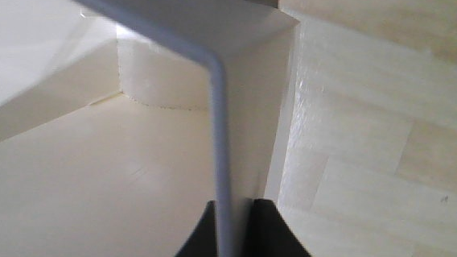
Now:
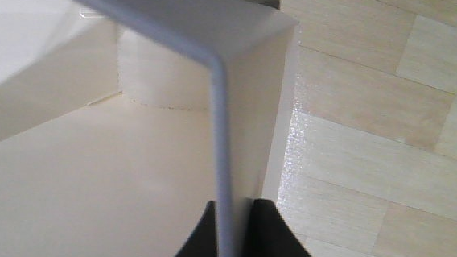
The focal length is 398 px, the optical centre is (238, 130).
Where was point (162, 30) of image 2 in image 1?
moved
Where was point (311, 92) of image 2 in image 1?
[334, 1]
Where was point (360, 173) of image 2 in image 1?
[384, 89]
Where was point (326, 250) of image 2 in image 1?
[347, 171]
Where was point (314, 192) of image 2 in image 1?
[336, 108]
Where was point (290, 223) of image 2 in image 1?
[311, 142]
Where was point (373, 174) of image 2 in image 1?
[398, 89]
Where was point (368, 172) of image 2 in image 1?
[392, 88]
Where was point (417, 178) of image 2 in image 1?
[442, 94]
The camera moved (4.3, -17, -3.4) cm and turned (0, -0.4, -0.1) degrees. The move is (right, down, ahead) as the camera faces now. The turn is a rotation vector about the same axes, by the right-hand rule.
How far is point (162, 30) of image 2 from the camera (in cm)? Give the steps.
Same point in image 1: it moved, so can't triangulate
Estimated depth ≈ 7.7 cm
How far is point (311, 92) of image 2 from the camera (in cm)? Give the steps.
Same point in image 1: (334, 1)
Lens distortion: small
Corrected for the turn = (334, 1) rotated by (0, 0.4, 0.1) degrees = (337, 1)
Shift in y = 1 − 92 = -91 px
Pixels from centre = 1 − 130 = -129 px
Depth = (focal length × move down − pixels from centre × move ahead) / shift = (398 × (-17) − (-129) × (-3.4)) / (-91) = (-6766 − 438.6) / (-91) = -7204.6 / (-91) = 79.2 cm
